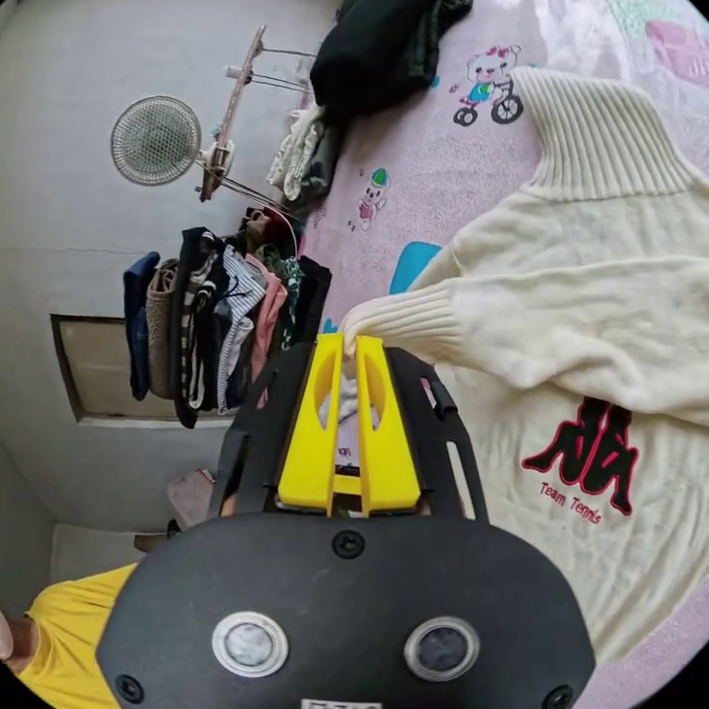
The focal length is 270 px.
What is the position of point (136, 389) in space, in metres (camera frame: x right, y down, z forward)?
(-0.596, 0.108, 0.591)

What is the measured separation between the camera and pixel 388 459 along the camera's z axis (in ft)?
0.227

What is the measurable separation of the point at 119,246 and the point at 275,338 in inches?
50.41

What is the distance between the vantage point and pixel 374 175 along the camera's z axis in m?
0.509

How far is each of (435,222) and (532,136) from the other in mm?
190

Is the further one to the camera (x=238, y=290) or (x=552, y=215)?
(x=238, y=290)

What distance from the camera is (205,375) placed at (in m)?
0.619

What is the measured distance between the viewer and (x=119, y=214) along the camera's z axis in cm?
97.1

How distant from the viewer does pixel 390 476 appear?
65 millimetres

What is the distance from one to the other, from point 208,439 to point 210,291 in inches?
78.34

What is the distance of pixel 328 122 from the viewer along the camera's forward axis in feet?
1.995

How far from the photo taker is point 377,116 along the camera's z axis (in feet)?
1.622

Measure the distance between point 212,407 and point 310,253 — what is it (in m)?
0.545

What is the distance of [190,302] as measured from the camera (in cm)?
51.8

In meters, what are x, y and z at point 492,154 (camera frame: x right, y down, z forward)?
(0.189, -0.261, 0.272)

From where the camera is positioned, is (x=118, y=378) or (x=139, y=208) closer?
(x=139, y=208)

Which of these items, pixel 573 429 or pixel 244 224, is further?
pixel 244 224

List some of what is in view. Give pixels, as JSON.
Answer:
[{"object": "white turtleneck sweater", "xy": [648, 401]}, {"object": "tall ribbed collar", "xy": [596, 138]}, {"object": "red-outlined dark emblem", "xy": [586, 452]}, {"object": "round mesh fan", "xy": [157, 140]}, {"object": "black garment", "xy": [389, 28]}]
